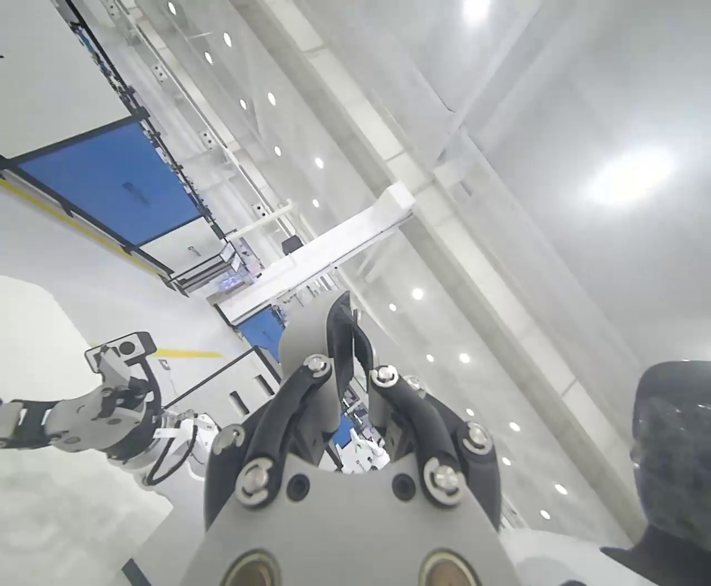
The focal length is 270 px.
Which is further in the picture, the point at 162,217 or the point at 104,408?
the point at 162,217

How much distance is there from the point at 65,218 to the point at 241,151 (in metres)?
3.826

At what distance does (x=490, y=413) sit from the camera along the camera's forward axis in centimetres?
407.3

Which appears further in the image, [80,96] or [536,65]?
[536,65]

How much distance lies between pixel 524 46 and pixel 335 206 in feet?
9.608

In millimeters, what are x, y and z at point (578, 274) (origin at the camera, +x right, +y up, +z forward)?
(2057, 321, 2239)

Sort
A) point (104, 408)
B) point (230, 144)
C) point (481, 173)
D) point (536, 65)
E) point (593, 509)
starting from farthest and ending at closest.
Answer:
point (230, 144) → point (593, 509) → point (481, 173) → point (536, 65) → point (104, 408)

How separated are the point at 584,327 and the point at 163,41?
7.811m

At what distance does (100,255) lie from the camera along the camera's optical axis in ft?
6.417

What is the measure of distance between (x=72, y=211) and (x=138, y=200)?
1.502 ft

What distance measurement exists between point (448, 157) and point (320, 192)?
2.378 metres

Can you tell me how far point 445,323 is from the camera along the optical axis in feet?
12.396

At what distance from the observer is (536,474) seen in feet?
12.614

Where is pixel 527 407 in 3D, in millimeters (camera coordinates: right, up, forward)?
(2392, -1313, 3365)

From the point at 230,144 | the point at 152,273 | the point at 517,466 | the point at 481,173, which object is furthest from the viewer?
the point at 230,144

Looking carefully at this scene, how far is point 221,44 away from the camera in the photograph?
3968 millimetres

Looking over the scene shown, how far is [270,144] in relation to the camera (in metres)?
4.462

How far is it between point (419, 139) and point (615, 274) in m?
2.222

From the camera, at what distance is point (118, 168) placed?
186.5cm

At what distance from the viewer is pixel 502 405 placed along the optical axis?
3.746m

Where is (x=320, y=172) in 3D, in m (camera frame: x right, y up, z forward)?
(-0.492, 2.214, 4.045)

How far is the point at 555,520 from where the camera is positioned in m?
3.874

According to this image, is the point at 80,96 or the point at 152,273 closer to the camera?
the point at 80,96
